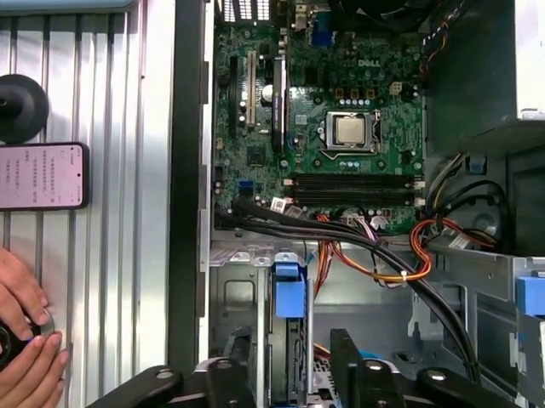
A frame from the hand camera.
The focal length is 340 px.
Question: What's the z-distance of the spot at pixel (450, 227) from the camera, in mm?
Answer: Approximately 352 mm.

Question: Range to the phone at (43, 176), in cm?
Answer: It's about 39.4 cm away.

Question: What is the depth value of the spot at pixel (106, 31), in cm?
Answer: Its depth is about 41.5 cm.

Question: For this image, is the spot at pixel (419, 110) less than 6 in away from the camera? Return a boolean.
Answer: False

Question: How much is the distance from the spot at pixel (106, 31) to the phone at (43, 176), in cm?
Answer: 19.5 cm

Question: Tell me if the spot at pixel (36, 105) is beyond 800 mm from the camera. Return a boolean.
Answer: False

